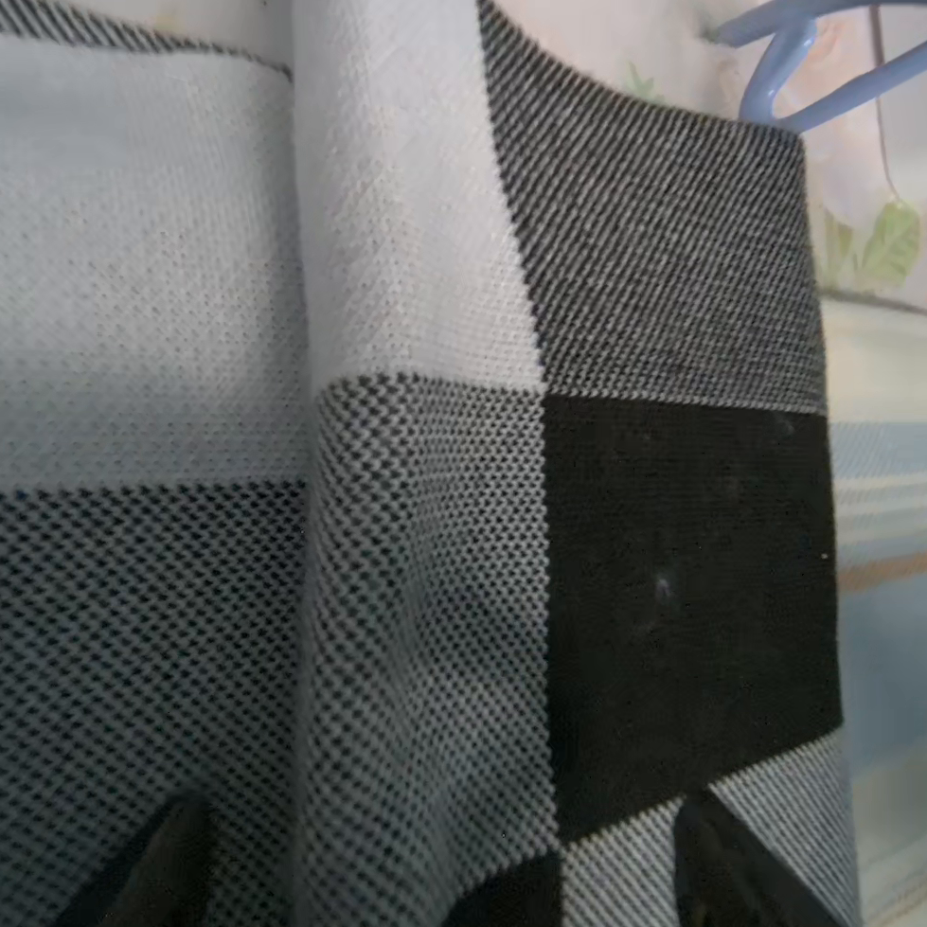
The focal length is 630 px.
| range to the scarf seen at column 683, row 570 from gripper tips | 73 mm |
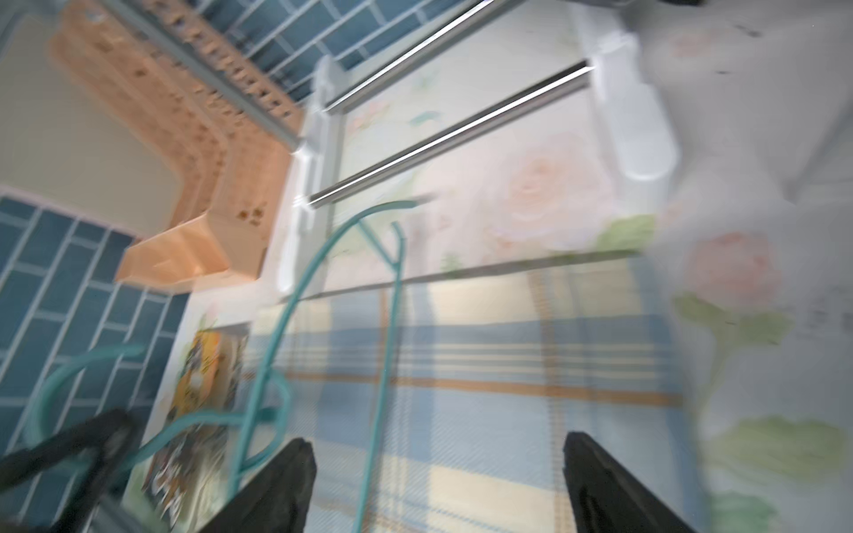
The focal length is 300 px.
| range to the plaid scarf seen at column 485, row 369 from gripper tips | 139 mm |
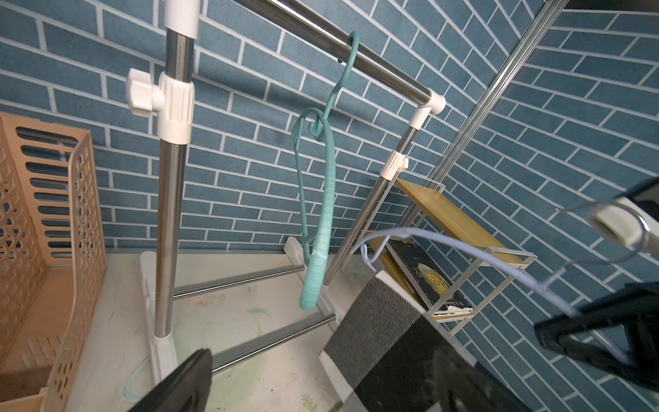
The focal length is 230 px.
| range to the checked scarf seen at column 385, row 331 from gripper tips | 258 mm |
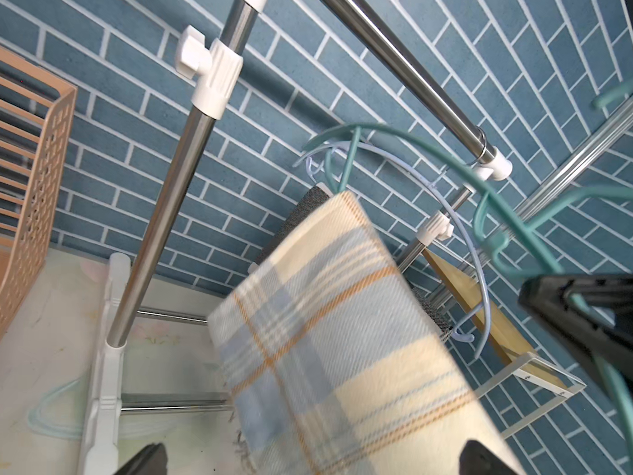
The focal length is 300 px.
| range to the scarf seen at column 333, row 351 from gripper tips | 134 mm |
